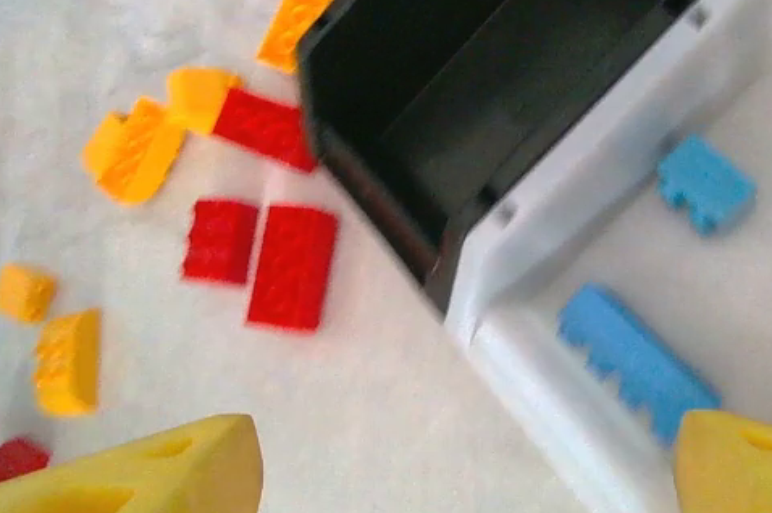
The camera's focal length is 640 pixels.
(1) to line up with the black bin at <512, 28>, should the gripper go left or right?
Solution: right
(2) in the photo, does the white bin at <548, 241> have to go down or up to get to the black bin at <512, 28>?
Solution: up
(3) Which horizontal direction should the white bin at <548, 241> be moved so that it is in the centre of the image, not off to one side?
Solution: left
